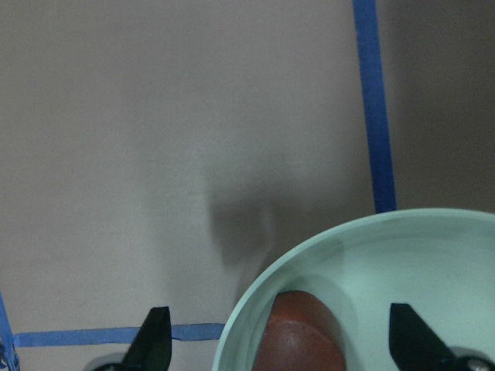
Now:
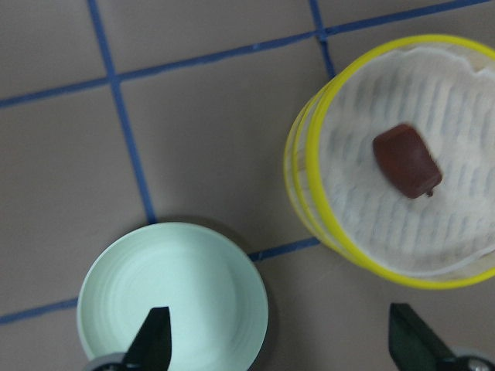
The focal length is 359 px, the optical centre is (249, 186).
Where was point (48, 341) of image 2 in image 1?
out of view
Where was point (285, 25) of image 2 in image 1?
out of view
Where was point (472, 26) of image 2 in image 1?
out of view
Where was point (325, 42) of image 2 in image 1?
out of view
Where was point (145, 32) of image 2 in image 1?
out of view
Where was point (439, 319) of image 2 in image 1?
out of view
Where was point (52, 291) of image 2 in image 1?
out of view
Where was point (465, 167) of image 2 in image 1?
out of view
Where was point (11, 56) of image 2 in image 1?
out of view
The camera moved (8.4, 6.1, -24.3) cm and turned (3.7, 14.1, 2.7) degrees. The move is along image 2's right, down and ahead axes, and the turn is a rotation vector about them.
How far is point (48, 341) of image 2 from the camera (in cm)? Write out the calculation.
Same point in image 1: out of view, so can't triangulate
Depth by eye ~ 43.6 cm
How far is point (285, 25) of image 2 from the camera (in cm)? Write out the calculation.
Same point in image 1: out of view, so can't triangulate
Depth by eye ~ 42.2 cm
